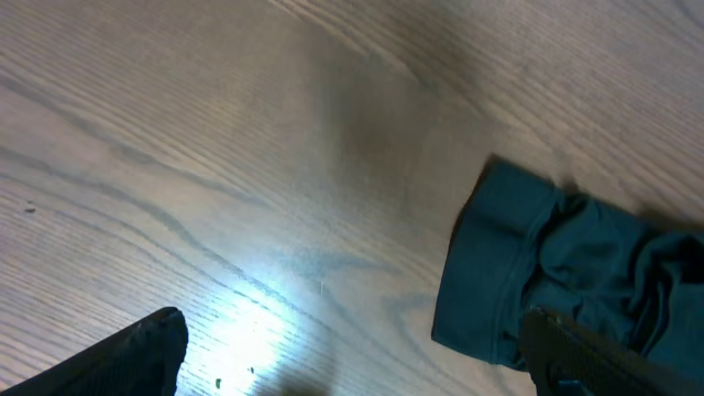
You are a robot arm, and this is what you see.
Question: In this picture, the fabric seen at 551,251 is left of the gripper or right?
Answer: Right

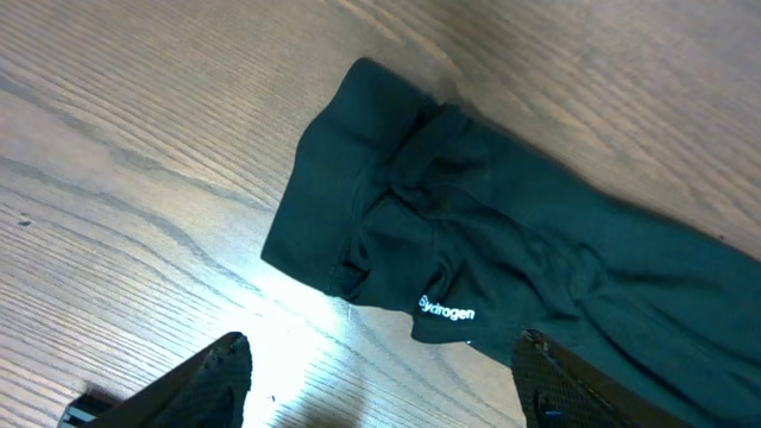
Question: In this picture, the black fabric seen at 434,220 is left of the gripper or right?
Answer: Right

